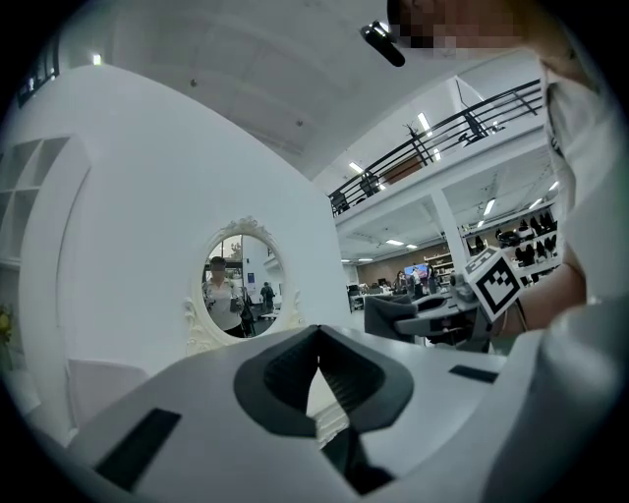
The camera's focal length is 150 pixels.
* **the spot at pixel (353, 222) z-depth:** 3.16 meters.
* **the spot at pixel (441, 201) camera distance:** 1.82 meters.
* **the spot at pixel (327, 247) distance to camera:** 1.18 meters.
* **deeper object, the spot at pixel (336, 207) vs the spot at pixel (376, 195):** The spot at pixel (336, 207).
* **lens-to-spot at pixel (397, 332) distance:** 0.19 meters.
* **estimated depth of the spot at pixel (219, 190):** 0.72 meters.
